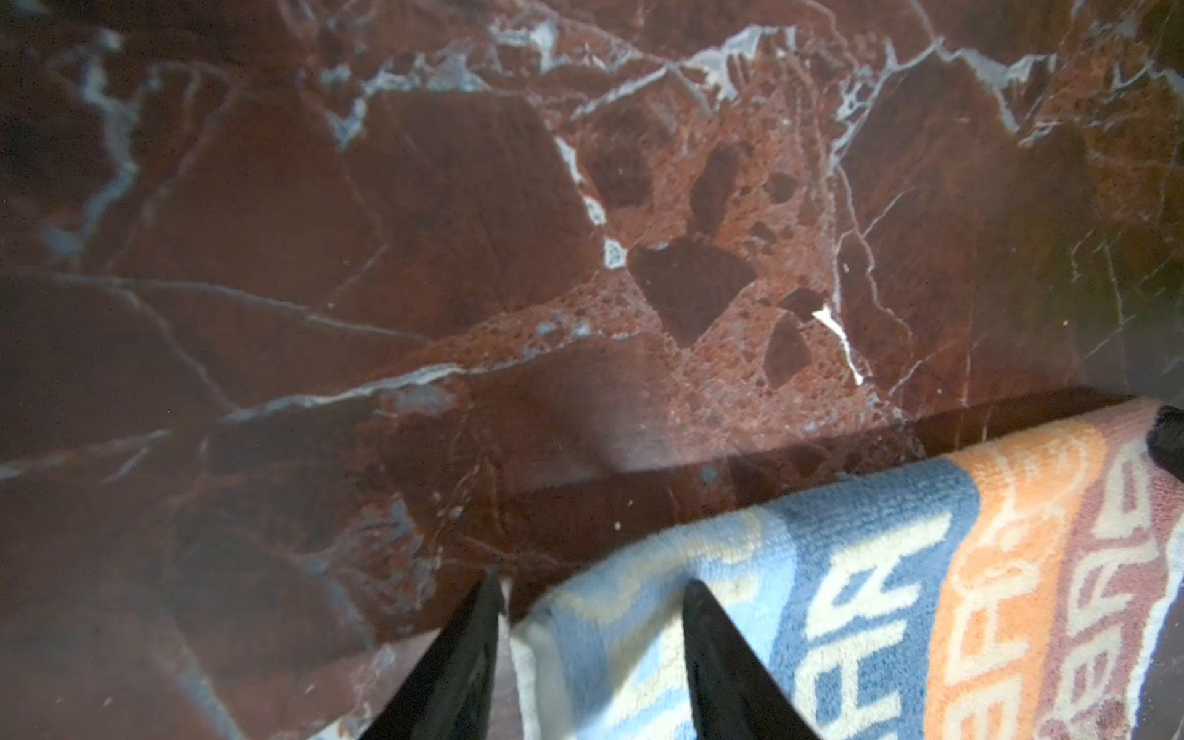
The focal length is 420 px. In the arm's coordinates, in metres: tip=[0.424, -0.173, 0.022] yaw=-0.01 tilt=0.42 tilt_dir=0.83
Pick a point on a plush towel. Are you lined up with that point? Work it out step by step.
Plush towel: pixel (947, 597)
Going straight down, the gripper lands at: (586, 608)
Gap right in the picture ≈ 0.116 m
Gap up in the picture ≈ -0.021 m, ignoring height (the point only appears above the landing spot because of the viewpoint)
Picture right, in the arm's axes = (cos(yaw), sin(yaw)) = (cos(-0.01), sin(-0.01)) = (1.000, -0.010)
Picture up, in the arm's axes = (-sin(yaw), cos(yaw)) = (0.010, 1.000)
Move = gap right × picture right + gap up × picture up = 0.116 × (1.000, -0.010) + (-0.021) × (0.010, 1.000) = (0.116, -0.022) m
New position = tip + move = (0.424, -0.173) + (0.116, -0.022) = (0.540, -0.195) m
Distance to move = √(0.116² + (-0.022)²) = 0.118 m
Lined up (within 0.02 m)? 0.118 ≥ 0.02, so no
